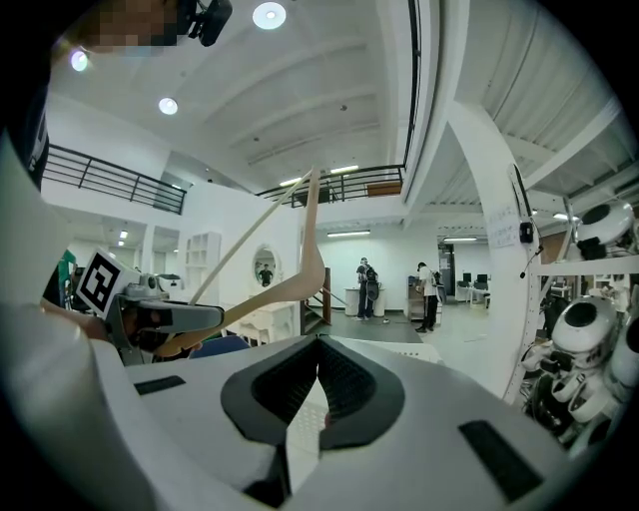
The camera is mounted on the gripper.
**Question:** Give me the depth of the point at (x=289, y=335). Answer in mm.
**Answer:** 1854 mm

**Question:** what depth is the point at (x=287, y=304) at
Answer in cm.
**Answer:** 187.0 cm

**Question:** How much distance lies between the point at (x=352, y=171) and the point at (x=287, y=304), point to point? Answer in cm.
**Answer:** 354.4 cm

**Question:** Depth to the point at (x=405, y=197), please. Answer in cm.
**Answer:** 271.7 cm

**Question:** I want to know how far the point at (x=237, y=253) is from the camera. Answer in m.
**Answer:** 2.351 m

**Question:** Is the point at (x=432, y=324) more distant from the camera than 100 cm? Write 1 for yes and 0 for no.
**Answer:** 1

